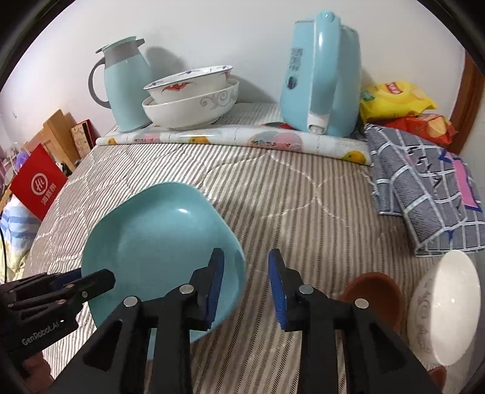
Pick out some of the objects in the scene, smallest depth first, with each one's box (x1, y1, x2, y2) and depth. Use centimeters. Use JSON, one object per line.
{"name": "brown bowl", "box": [340, 272, 405, 331], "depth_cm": 12.3}
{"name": "light blue electric kettle", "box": [280, 11, 361, 137], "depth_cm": 18.7}
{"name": "white bowl", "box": [144, 65, 233, 104], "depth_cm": 24.1}
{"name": "rolled plastic tablecloth", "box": [96, 125, 371, 165], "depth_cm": 26.2}
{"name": "light blue thermos jug", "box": [88, 36, 153, 132], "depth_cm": 26.7}
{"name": "white bowl", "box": [142, 79, 239, 130], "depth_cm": 26.8}

